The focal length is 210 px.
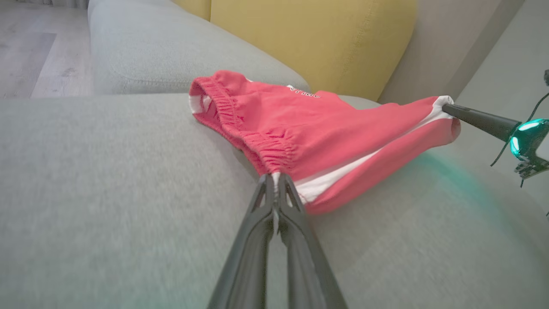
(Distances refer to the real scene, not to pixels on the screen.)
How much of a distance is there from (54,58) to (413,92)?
182.4 cm

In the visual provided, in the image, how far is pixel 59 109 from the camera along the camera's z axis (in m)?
0.189

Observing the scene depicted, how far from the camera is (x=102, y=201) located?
4.80 inches

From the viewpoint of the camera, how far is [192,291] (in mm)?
99

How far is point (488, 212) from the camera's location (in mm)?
248

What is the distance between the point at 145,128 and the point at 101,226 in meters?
0.107

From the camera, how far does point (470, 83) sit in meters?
0.846

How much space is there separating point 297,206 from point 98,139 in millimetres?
172

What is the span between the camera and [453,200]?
24.0 cm

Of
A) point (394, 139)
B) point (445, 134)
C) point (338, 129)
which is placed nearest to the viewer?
point (338, 129)

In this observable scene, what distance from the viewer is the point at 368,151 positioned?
18.2 cm

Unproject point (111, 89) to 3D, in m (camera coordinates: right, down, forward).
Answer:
(-0.315, -0.145, 0.394)

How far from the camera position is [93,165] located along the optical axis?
0.140m

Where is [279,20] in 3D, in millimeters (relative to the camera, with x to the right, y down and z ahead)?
(20, -563, 812)

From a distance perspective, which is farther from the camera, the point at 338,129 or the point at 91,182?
the point at 338,129

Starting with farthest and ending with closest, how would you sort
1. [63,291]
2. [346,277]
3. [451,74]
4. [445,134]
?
[451,74] > [445,134] > [346,277] > [63,291]

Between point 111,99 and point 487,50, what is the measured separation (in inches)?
45.71

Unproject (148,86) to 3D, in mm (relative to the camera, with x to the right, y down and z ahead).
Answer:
(-241, -147, 394)

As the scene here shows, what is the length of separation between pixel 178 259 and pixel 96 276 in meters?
0.036

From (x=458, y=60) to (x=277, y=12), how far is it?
66.7 centimetres

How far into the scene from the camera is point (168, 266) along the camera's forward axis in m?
0.105

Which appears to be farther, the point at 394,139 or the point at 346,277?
the point at 394,139

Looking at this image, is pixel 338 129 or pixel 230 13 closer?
pixel 338 129
